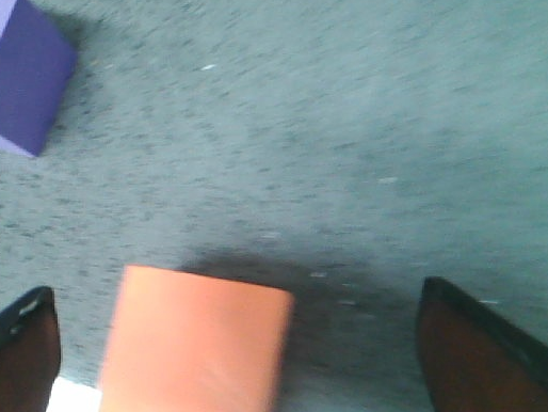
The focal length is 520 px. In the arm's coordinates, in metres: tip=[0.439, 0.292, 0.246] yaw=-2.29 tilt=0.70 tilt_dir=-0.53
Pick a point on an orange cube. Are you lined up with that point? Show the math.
Orange cube: pixel (191, 369)
Going straight down, the gripper lands at: (279, 334)
Gap right in the picture ~ -0.030 m
Gap up in the picture ~ -0.011 m
Picture right, in the arm's axes = (cos(yaw), sin(yaw)) = (cos(-2.29), sin(-2.29)) = (-0.659, -0.752)
Picture up, in the arm's axes = (-sin(yaw), cos(yaw)) = (0.752, -0.659)
Move = gap right * picture right + gap up * picture up = -0.030 * (-0.659, -0.752) + (-0.011) * (0.752, -0.659) = (0.011, 0.030) m
Target = tip + move = (0.439, 0.292) + (0.011, 0.030) = (0.450, 0.322) m
Distance to move = sqrt(0.011**2 + 0.030**2) = 0.032 m
Lined up (within 0.02 m)? 0.032 >= 0.02, so no
